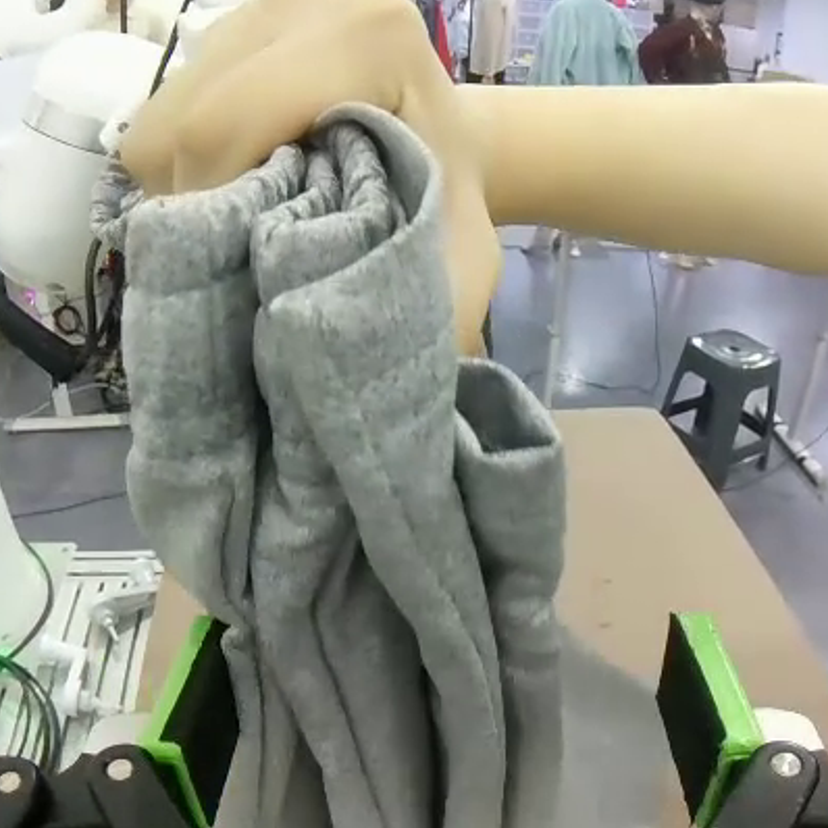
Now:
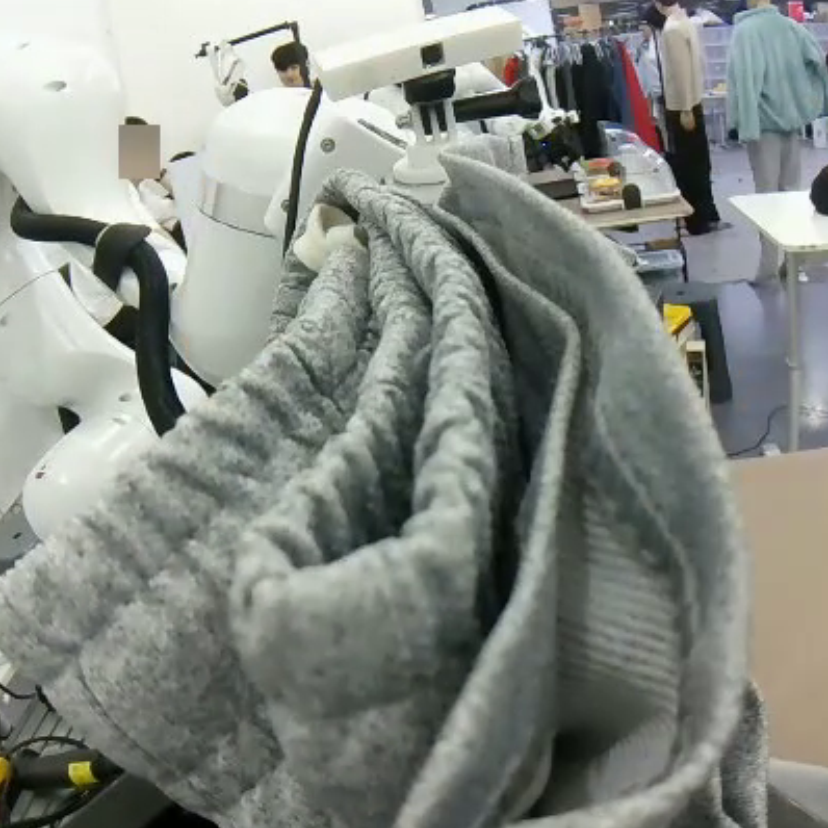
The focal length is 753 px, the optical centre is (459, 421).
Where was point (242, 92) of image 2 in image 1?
[59, 1]
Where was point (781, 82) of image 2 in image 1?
[588, 62]
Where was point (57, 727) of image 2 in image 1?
out of view
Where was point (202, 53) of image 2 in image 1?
out of view
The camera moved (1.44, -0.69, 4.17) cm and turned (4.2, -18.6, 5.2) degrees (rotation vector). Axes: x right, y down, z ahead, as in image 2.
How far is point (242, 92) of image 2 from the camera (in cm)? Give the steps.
Match in image 1: (59, 1)
Lens distortion: too large to triangulate
Estimated depth ≈ 232.8 cm
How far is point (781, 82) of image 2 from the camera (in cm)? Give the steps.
Match in image 1: (588, 62)
Lens distortion: too large to triangulate
Estimated depth ≈ 330.4 cm
